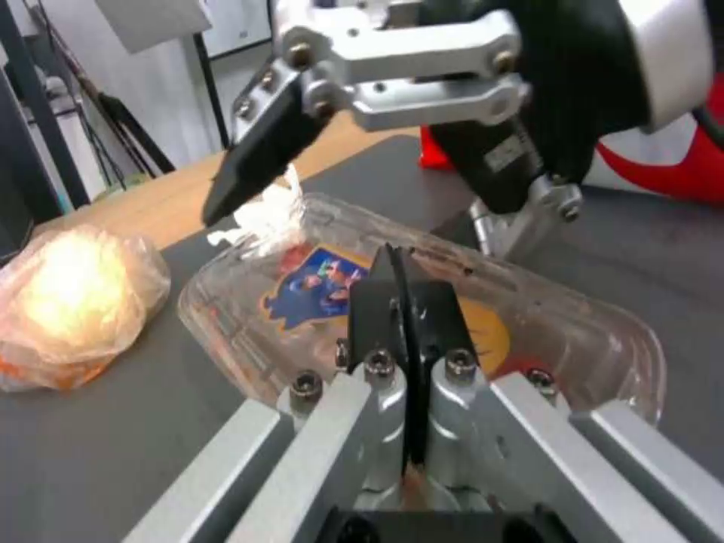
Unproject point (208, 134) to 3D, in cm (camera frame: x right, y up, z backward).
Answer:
(-110.8, 75.7, -265.9)

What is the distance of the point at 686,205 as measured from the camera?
231mm

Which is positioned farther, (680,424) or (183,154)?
(183,154)

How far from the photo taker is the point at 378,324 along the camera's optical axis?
11.0 cm

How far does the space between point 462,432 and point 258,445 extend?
49 millimetres

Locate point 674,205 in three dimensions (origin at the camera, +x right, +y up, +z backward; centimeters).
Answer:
(20.1, 3.3, -23.4)

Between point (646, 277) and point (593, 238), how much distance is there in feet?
0.130

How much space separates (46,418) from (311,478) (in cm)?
21.8

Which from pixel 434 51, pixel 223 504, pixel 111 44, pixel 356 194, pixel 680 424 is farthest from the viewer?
pixel 111 44

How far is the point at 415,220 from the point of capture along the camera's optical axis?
29.0cm

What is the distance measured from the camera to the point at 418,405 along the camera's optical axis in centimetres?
10.1

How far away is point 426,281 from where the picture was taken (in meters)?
0.128

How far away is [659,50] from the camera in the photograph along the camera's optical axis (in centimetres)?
10.5

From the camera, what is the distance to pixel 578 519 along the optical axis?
0.062m

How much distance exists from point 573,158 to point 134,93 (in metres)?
2.815

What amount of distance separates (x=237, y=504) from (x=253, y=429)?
0.039 ft

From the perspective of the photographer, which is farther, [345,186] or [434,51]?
[345,186]

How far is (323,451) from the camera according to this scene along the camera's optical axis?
69mm

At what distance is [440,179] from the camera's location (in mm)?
341

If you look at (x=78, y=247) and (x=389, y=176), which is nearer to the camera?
(x=78, y=247)

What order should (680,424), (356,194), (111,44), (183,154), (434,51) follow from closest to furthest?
(434,51) → (680,424) → (356,194) → (111,44) → (183,154)

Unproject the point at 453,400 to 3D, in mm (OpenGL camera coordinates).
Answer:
(23, -23, -90)

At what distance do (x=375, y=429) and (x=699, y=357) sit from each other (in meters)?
0.151
